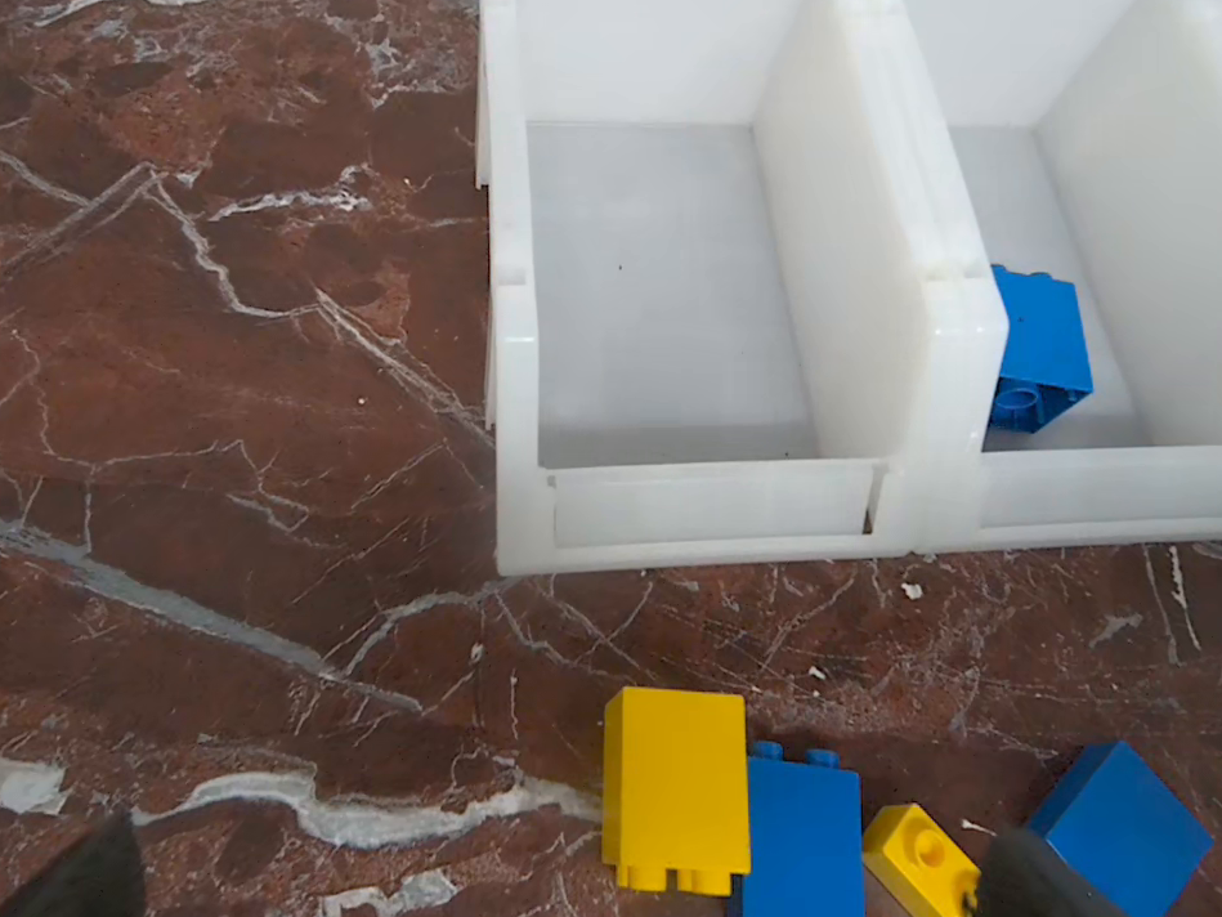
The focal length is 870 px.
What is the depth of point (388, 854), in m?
0.228
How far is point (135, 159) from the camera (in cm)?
31.0
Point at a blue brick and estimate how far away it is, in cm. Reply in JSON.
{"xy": [802, 894], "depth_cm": 22.0}
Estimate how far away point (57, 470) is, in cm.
26.1
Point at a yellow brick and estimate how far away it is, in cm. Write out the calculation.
Pixel: (674, 738)
Opposite edges: (603, 792), (747, 792)
Size in the image = 747 - 603 = 144 px
True size ≈ 3.6 cm
Depth = focal length · true size / size in the image = 870 · 3.6 / 144 = 21.8 cm
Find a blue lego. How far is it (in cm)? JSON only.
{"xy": [1111, 819], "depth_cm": 23.6}
